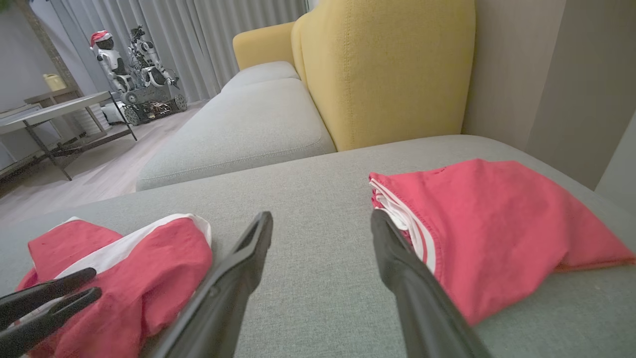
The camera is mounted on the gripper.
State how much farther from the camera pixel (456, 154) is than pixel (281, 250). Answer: 13.6 cm
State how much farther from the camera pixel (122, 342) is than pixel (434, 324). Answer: 11.9 cm
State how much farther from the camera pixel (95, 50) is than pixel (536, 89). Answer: 238.9 cm
